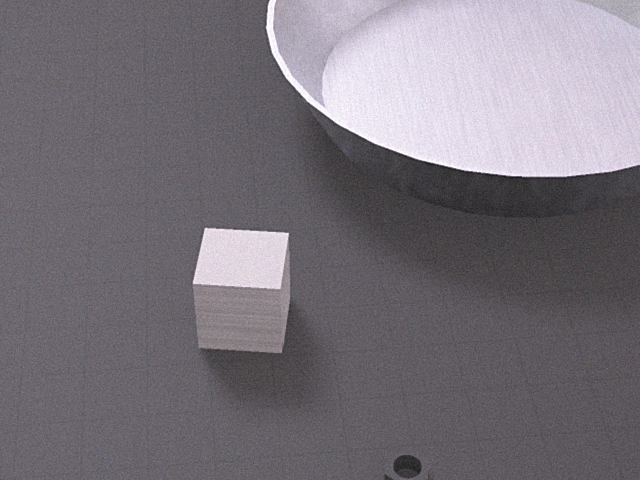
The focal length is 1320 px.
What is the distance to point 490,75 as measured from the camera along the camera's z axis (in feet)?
2.222

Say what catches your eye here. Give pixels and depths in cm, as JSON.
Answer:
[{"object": "nut", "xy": [407, 462], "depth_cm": 49.7}]

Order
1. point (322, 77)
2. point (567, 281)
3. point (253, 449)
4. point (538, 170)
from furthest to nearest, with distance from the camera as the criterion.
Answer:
point (322, 77)
point (538, 170)
point (567, 281)
point (253, 449)

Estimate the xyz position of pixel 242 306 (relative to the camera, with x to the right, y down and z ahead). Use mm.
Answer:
(-31, 27, 526)

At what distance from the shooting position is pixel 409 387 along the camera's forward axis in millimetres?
529

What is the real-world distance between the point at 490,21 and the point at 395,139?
0.116 metres

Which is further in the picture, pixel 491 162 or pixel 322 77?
pixel 322 77

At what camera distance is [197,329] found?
0.537 metres

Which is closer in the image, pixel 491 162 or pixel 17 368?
pixel 17 368

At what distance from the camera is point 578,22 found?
71.3 cm

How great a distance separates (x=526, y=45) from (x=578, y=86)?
4.3 cm

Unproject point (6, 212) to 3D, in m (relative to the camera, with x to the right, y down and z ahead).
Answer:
(-0.144, -0.013, 0.606)

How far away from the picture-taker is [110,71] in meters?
0.687

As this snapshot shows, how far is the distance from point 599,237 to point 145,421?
22.2 cm

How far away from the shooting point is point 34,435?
511mm

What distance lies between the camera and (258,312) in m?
0.527

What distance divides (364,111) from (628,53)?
14.9 cm

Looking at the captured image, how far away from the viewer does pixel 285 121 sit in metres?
0.656
